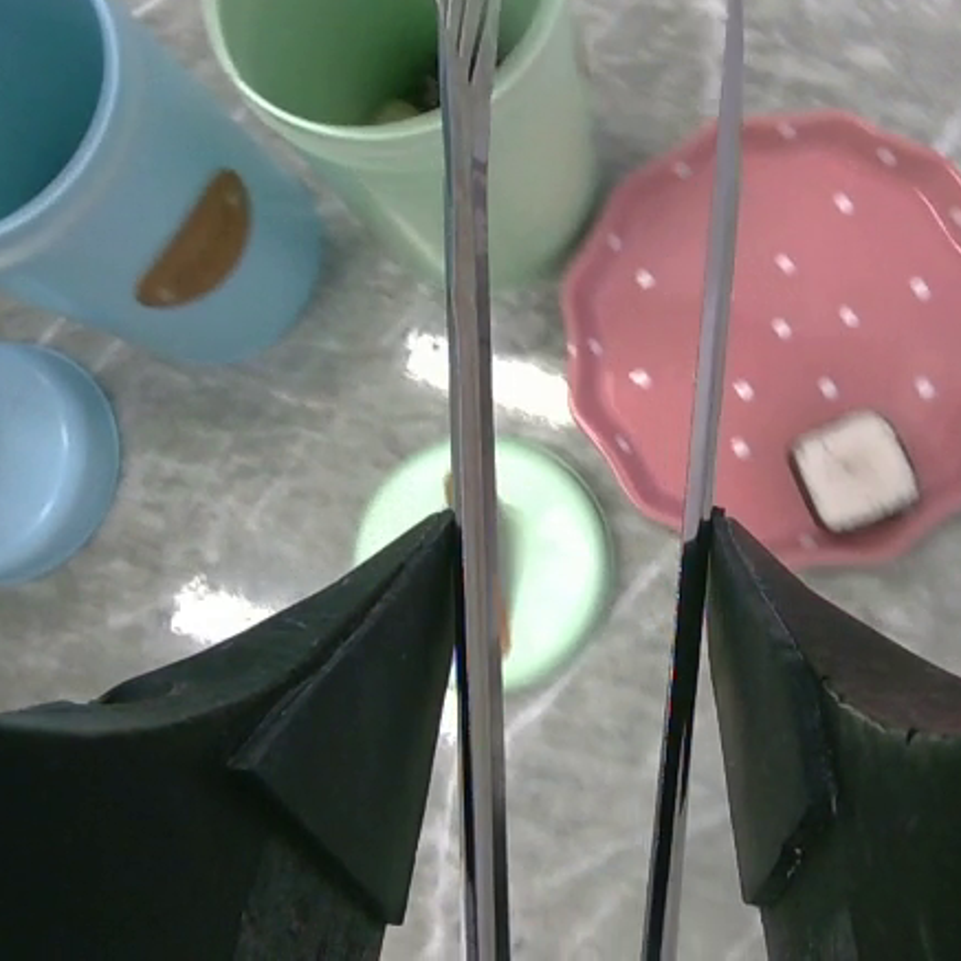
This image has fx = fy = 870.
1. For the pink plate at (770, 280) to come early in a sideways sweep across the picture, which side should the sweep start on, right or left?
Right
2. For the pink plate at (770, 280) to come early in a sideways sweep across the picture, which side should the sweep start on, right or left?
Right
